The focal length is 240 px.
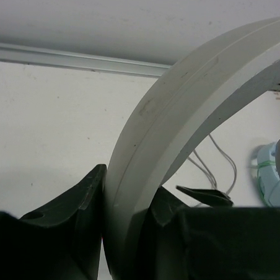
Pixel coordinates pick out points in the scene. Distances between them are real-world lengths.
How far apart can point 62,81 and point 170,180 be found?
1.075 feet

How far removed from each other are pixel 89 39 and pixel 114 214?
0.550 meters

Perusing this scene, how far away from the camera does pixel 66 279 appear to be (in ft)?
0.213

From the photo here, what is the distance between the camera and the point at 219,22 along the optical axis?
22.92 inches

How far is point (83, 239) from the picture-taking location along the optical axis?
0.266 feet

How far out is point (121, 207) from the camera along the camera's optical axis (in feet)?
0.286

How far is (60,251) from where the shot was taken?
0.183 ft

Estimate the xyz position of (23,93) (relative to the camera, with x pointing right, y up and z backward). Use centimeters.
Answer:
(-23.5, 9.4, -47.3)

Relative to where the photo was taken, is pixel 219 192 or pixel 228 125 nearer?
pixel 219 192

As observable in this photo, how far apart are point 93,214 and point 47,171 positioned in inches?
15.19

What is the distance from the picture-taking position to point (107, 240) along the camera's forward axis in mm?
98

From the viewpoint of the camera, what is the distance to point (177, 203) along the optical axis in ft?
0.277

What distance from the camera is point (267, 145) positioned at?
0.678 meters

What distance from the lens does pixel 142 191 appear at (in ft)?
0.271

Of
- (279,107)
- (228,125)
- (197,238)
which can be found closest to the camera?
(197,238)

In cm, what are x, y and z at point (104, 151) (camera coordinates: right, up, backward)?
(-7.7, -2.4, -51.0)

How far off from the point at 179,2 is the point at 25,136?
1.374ft

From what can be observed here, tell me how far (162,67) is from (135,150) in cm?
62.8

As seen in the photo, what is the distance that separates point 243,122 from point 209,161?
19.5 centimetres

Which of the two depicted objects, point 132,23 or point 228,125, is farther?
point 228,125

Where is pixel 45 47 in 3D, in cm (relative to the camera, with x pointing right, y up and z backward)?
(-22.3, 21.7, -54.9)

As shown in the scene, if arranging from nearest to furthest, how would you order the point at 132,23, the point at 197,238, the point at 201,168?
the point at 197,238
the point at 132,23
the point at 201,168

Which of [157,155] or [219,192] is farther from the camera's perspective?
[219,192]
